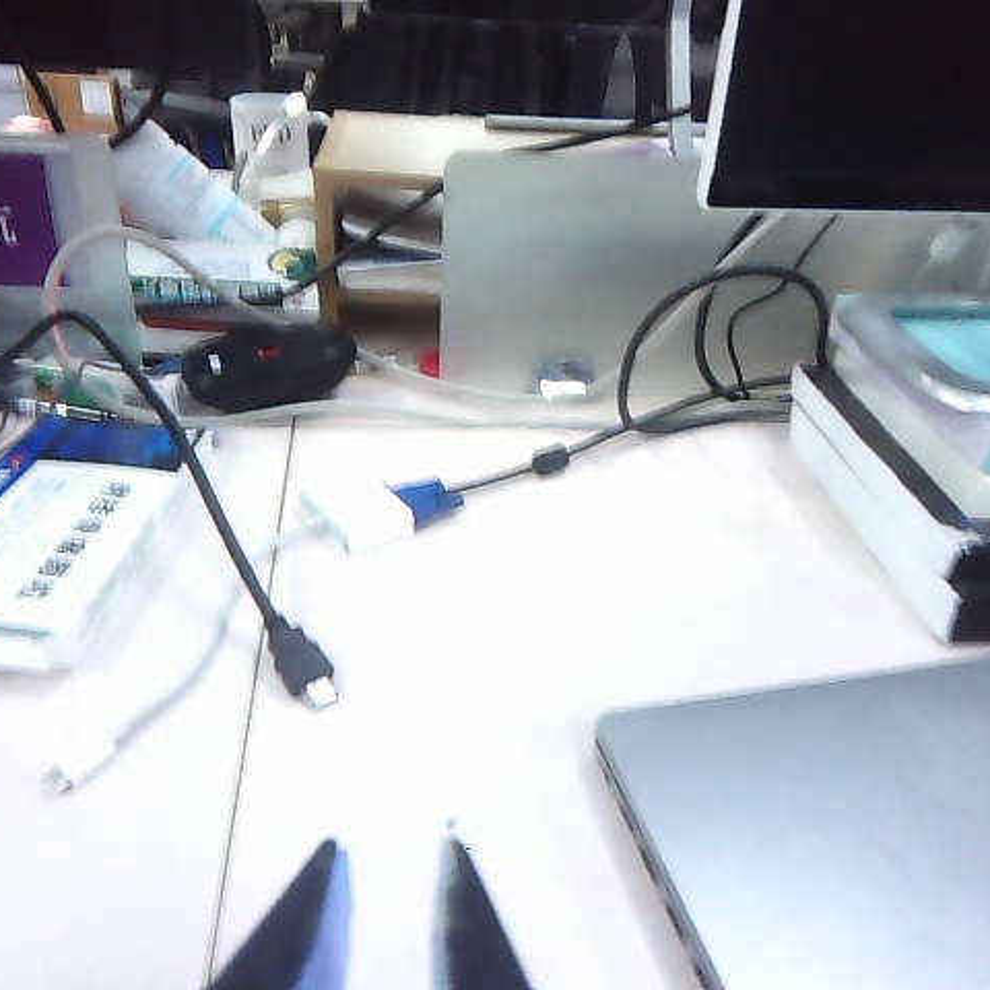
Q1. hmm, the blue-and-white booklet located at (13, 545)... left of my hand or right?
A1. Left.

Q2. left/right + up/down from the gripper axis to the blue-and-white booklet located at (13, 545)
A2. Left: 0.20 metres, then down: 0.14 metres.

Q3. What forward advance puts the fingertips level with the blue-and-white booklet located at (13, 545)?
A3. 0.29 metres.

